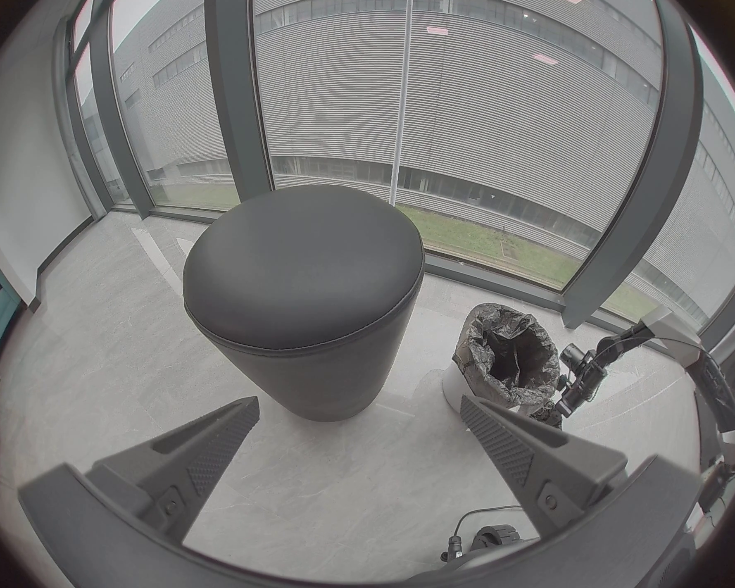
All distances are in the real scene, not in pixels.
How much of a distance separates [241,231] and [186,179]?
4.446 feet

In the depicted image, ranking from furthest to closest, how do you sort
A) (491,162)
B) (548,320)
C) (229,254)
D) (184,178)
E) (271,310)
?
(184,178) > (548,320) > (491,162) > (229,254) > (271,310)

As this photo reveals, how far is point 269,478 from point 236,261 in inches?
20.32

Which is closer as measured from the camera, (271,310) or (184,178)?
(271,310)

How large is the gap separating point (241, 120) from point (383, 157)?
0.544 meters

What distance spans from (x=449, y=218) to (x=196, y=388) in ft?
3.371

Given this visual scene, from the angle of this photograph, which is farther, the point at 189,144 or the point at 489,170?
the point at 189,144

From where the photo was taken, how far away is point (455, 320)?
0.726 m

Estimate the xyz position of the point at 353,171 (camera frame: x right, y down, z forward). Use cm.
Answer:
(-4.9, -45.8, 73.7)

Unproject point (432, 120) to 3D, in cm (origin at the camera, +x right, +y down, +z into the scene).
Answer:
(20.5, -53.3, 53.7)

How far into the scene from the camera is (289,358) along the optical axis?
0.170m

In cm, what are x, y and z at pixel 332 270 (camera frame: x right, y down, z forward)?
(-3.4, -2.3, 20.6)

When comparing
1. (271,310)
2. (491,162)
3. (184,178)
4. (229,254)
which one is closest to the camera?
(271,310)

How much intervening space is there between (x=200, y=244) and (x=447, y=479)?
685 mm

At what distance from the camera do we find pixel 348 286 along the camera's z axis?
196 millimetres

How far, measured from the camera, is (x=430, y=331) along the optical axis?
2.262 ft

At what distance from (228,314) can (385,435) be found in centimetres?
49.0

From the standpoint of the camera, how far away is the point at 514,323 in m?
0.449

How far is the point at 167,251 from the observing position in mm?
899

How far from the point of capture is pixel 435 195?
0.713 metres

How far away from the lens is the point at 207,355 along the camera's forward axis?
0.572m

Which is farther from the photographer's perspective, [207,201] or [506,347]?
[207,201]

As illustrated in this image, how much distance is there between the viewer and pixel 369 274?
207 millimetres
